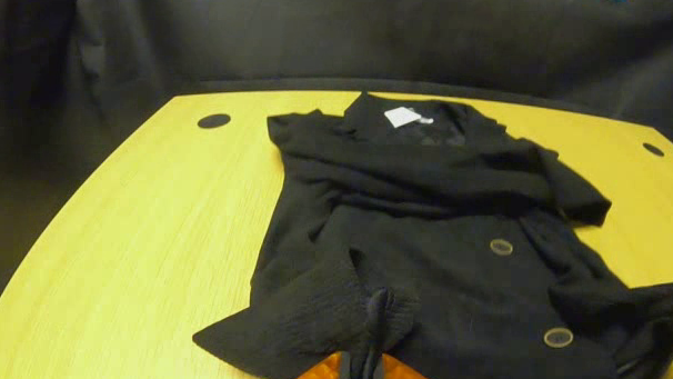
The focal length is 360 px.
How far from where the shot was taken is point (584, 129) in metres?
0.508

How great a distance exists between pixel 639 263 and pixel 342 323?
29.8cm

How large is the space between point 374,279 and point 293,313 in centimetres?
6.8

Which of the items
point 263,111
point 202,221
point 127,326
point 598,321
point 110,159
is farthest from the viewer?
point 263,111

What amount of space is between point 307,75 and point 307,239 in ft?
1.866

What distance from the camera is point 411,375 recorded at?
0.113 m

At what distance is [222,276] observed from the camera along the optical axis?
255 mm

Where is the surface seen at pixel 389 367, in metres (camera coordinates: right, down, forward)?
(0.019, 0.078, 0.119)

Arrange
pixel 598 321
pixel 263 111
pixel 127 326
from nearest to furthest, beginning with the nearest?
pixel 598 321 < pixel 127 326 < pixel 263 111

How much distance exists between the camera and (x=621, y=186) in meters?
0.357

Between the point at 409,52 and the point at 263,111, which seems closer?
the point at 263,111

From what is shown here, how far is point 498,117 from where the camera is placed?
1.718 ft

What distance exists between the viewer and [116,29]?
0.635m

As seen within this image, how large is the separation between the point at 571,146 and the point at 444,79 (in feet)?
1.196

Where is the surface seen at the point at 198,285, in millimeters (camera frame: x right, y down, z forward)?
(-107, 81, 246)

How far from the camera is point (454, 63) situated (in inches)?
27.73

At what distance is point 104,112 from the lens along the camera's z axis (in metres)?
0.708

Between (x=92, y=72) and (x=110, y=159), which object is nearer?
(x=110, y=159)

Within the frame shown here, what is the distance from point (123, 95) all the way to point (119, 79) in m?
0.048

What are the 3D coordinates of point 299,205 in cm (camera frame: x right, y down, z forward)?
(-3.1, 1.5, 29.5)

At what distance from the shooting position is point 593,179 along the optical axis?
369 mm

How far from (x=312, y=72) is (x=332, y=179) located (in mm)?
507

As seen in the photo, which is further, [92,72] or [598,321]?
[92,72]
